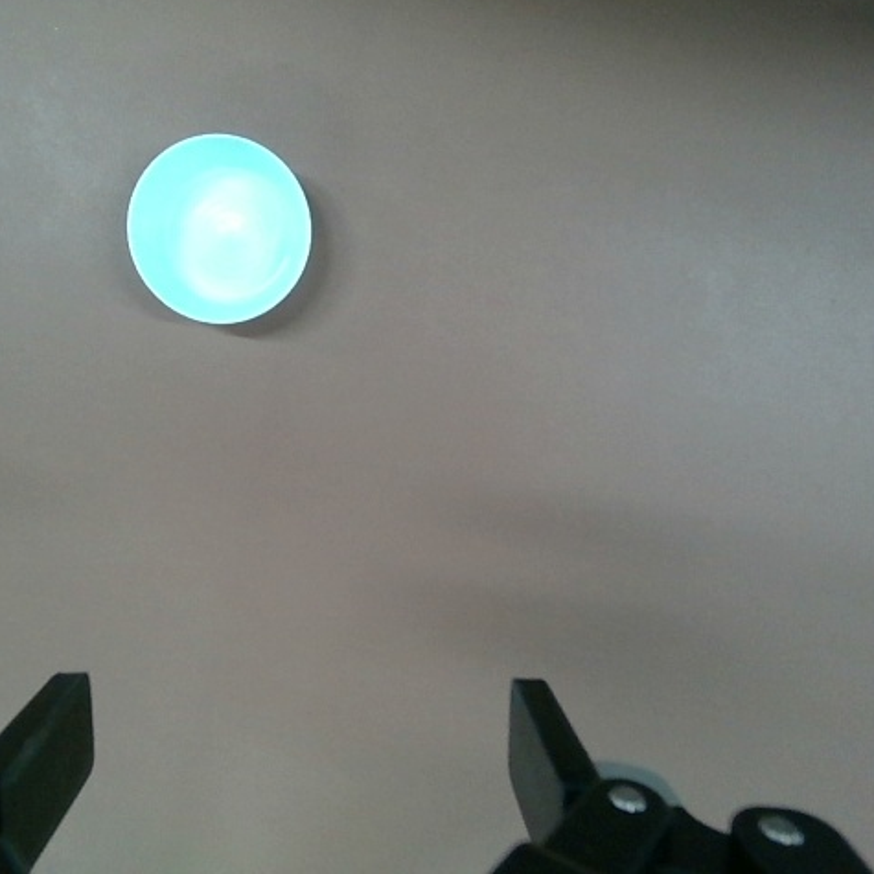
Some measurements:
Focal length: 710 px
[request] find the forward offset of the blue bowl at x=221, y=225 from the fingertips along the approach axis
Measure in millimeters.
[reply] Approximately 354 mm.
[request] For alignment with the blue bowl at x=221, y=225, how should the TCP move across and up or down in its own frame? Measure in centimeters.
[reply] Move the gripper 7.8 cm left and 16.6 cm up.
